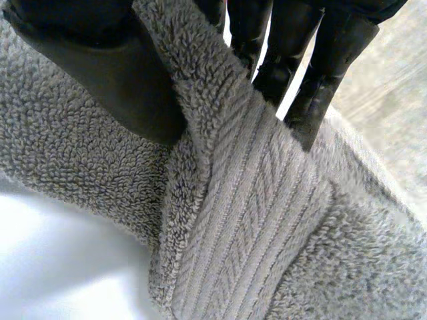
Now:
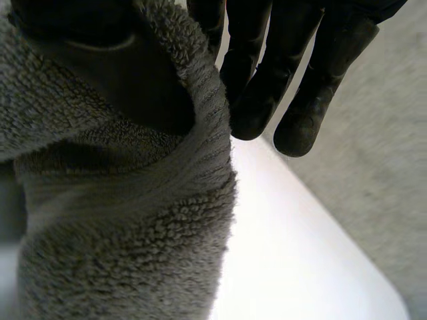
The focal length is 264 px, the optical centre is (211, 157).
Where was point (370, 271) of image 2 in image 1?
out of view
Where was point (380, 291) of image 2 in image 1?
out of view
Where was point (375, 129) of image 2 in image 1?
out of view
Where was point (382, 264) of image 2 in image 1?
out of view
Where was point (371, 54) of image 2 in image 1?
out of view
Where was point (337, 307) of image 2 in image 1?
out of view
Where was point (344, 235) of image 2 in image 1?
out of view
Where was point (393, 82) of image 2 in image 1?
out of view
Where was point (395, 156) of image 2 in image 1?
out of view
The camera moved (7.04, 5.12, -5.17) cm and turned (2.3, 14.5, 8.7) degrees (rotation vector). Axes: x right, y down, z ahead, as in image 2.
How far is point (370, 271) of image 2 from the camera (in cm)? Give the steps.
Match in image 1: out of view, so can't triangulate
Depth ~ 59.2 cm
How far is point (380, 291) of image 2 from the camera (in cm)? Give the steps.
Match in image 1: out of view, so can't triangulate
Depth ~ 54.9 cm
